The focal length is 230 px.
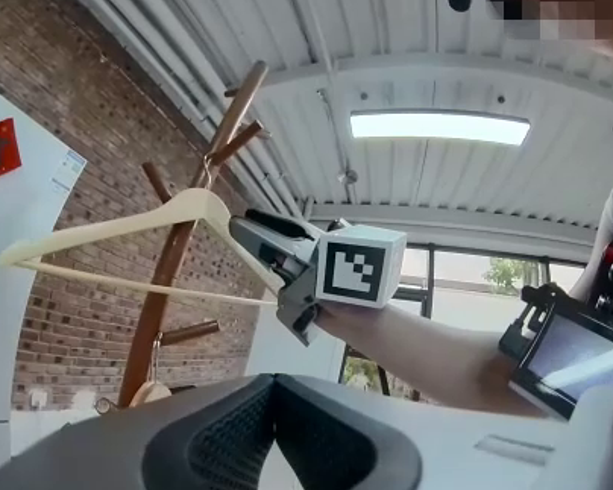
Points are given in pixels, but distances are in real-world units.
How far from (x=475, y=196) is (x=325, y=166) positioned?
172.0 cm

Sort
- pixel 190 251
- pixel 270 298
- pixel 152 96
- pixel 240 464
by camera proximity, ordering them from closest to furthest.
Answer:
pixel 240 464 < pixel 152 96 < pixel 190 251 < pixel 270 298

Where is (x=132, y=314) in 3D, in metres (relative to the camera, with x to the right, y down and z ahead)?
(-1.121, 0.448, 1.183)

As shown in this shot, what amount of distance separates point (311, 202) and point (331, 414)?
10.172 ft

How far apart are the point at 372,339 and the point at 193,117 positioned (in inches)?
77.48

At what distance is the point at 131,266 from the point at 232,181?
4.310 feet

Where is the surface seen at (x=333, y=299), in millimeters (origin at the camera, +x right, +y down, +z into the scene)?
(27, 53, 220)

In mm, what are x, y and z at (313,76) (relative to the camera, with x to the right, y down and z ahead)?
(76, -1111, 1350)

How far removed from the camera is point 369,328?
23.3 centimetres

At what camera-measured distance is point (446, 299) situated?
2659 millimetres

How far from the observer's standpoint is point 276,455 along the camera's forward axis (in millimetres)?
1597

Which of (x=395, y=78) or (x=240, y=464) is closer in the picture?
(x=240, y=464)

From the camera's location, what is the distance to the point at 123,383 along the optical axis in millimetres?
202

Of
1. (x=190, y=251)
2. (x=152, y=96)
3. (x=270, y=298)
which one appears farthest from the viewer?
(x=270, y=298)

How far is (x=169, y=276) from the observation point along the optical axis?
26.4 cm

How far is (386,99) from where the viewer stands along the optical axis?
5.191 feet

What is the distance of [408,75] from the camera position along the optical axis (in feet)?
4.023

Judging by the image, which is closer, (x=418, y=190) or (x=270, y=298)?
(x=418, y=190)

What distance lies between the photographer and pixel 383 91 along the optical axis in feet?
5.014

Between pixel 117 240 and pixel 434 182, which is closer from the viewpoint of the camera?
pixel 117 240

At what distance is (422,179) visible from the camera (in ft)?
7.638

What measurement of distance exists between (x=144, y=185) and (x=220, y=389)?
161.6cm

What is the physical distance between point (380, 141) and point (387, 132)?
0.564 meters
